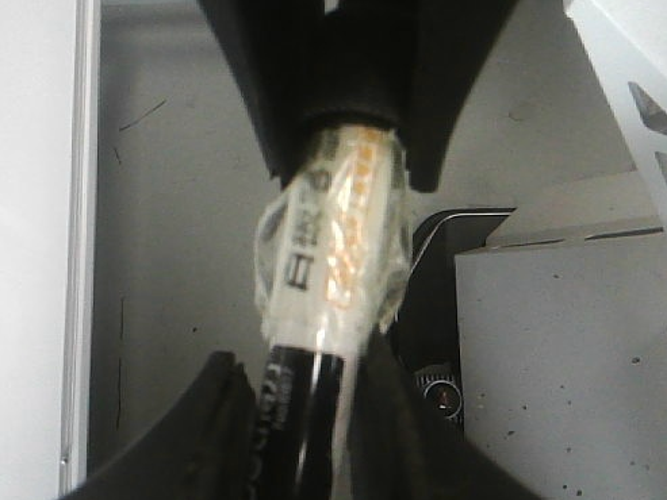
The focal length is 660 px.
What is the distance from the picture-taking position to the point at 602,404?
0.599 metres

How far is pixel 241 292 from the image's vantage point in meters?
1.070

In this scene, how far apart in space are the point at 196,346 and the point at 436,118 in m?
0.991

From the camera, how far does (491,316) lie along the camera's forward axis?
78.8 cm

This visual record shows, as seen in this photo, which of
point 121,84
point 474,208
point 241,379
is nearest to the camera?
point 241,379

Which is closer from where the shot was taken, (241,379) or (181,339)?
(241,379)

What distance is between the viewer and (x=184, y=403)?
98 millimetres

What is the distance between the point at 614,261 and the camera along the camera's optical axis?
59.0 cm

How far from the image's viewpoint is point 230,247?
1.081 meters

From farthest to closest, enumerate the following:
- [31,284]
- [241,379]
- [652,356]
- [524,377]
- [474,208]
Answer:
1. [474,208]
2. [524,377]
3. [652,356]
4. [31,284]
5. [241,379]

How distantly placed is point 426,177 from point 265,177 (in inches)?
39.35

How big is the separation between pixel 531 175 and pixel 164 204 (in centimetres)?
61.0

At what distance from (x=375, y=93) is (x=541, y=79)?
1.136 meters

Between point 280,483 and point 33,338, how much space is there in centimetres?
30.3

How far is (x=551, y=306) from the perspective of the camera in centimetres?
67.3

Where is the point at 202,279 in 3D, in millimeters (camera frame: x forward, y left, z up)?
(1070, 214, -47)

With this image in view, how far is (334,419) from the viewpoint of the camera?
101 millimetres

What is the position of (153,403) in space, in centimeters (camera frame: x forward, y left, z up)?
(103.6, 28.3, -24.2)

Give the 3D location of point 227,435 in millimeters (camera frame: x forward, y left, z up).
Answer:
(93, 15, -26)

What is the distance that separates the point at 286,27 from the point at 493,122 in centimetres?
109.0

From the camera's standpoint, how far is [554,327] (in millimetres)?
669

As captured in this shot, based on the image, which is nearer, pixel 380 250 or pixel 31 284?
pixel 380 250
